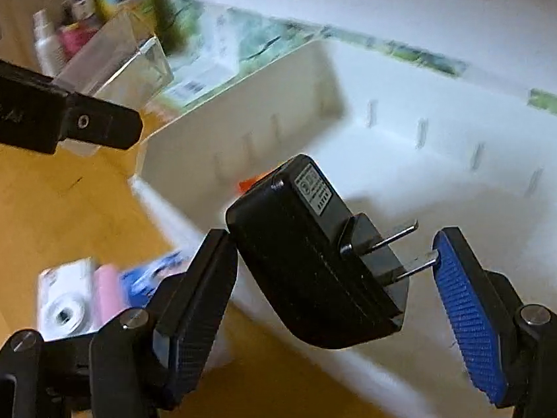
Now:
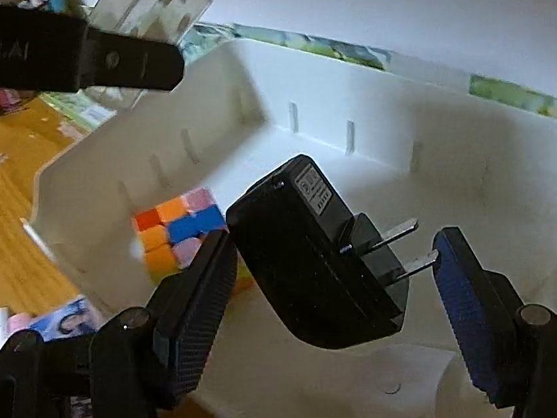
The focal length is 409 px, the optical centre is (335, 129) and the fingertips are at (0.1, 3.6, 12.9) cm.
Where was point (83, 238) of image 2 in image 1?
[181, 200]
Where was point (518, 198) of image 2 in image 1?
out of view
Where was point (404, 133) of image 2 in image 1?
[469, 134]
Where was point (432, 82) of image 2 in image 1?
[497, 92]
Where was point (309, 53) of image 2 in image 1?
[389, 58]
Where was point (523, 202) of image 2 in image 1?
out of view
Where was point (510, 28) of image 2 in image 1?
out of view
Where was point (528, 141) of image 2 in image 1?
out of view
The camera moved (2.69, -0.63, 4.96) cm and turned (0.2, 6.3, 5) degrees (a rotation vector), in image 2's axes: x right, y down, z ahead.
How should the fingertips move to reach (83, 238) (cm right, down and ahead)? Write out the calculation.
Match in image 1: (181, 200)
Lens distortion: too large to triangulate
Depth by eye ≈ 26.2 cm
Right of the camera ≈ -19.4 cm
Down from the camera ≈ 8.3 cm
Offset = (right, down, depth) - fingertips = (-19.4, 8.3, 26.2) - (0.1, 3.6, 12.9) = (-19.5, 4.7, 13.3) cm
Between the fingers? no
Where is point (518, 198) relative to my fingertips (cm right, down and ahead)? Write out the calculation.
Match in image 1: out of view, so can't triangulate
Depth by eye ≈ 28.4 cm
Right of the camera ≈ 13.8 cm
Down from the camera ≈ 5.2 cm
Offset = (right, down, depth) - fingertips = (13.8, 5.2, 28.4) - (0.1, 3.6, 12.9) = (13.7, 1.6, 15.5) cm
Between the fingers? no
